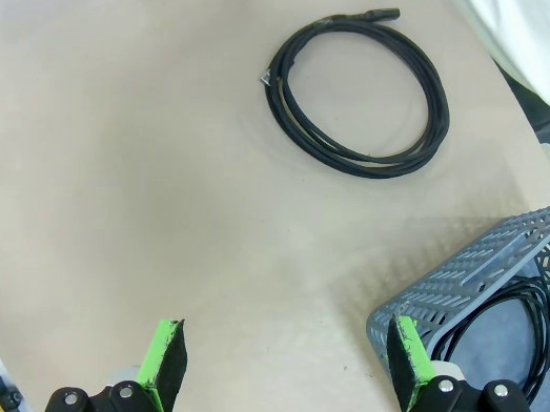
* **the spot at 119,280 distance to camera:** 29.2 centimetres
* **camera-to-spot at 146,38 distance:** 31.8 centimetres
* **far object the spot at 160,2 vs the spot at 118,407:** the spot at 160,2
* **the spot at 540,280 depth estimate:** 32.9 centimetres
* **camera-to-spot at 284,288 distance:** 30.8 centimetres
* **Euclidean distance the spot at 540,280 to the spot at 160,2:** 48.1 centimetres
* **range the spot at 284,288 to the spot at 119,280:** 13.8 centimetres
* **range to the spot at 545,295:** 32.0 centimetres
